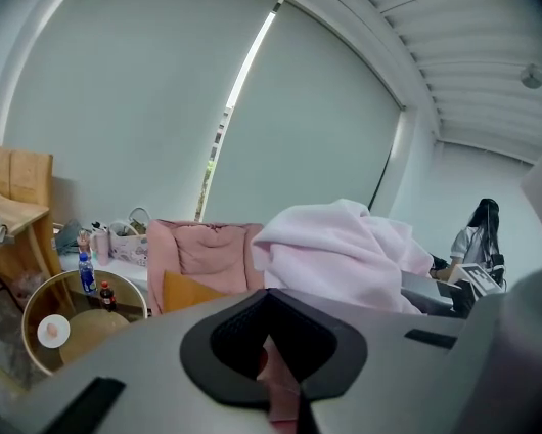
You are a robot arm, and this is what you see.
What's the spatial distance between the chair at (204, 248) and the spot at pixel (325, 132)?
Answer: 112.0 cm.
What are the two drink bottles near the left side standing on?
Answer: a round table
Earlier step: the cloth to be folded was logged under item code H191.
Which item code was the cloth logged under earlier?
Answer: The cloth was logged under item code H191.
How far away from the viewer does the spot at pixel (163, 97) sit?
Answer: 61.4 cm.
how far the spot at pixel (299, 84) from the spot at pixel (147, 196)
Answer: 121.6 cm.
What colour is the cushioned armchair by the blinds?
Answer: pink
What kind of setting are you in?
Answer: An indoor room with tall pale window blinds and some seating.
